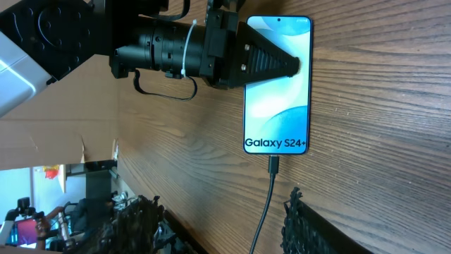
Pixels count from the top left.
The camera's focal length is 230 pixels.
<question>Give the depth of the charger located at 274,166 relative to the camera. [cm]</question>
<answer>approximately 28.0 cm</answer>
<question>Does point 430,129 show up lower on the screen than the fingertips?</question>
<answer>no</answer>
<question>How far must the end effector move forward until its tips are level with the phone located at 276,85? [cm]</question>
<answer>approximately 18.7 cm</answer>
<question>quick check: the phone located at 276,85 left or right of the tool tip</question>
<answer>right</answer>
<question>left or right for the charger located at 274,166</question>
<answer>right</answer>
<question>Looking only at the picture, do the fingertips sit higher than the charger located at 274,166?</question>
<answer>no</answer>
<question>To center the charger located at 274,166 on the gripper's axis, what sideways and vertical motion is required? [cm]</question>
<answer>6.1 cm right and 9.0 cm down</answer>
